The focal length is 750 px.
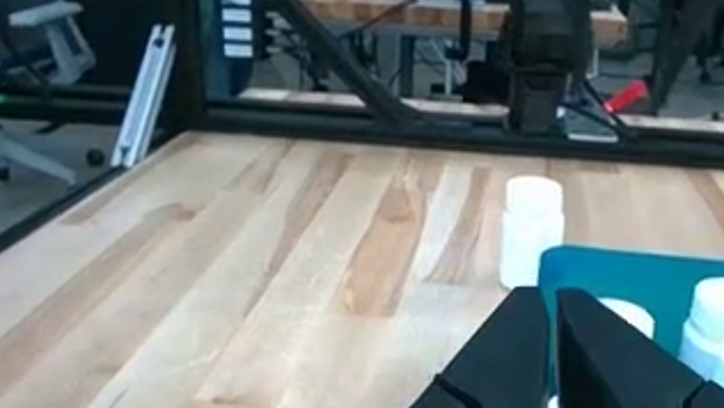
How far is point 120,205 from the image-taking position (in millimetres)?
633

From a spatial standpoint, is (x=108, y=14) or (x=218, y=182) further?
(x=108, y=14)

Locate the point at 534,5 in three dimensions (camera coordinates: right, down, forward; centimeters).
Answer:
(16.0, -18.3, 67.3)

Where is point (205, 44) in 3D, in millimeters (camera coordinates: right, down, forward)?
(-155, -163, 802)

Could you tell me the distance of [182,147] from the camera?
0.77 m

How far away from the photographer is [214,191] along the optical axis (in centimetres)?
65.9

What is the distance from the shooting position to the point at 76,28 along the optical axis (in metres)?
2.81

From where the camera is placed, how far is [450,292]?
0.49 m

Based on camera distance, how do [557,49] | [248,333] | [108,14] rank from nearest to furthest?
[248,333]
[557,49]
[108,14]

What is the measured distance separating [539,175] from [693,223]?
0.519 ft

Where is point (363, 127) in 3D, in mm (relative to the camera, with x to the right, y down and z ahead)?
(4, -79, 781)

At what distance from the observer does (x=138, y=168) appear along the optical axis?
0.71 metres

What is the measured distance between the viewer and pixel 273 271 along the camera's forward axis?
522 millimetres

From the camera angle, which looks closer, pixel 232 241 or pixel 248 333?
pixel 248 333

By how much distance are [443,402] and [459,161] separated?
0.67 metres

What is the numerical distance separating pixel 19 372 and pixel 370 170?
0.36 metres

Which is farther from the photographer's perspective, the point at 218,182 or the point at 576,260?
the point at 218,182

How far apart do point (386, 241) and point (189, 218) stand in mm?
154

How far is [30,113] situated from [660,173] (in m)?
0.67

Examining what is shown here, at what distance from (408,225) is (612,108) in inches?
12.45

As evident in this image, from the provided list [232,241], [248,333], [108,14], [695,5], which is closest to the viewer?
[695,5]

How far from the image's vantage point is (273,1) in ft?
2.50

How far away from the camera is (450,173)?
0.70 metres
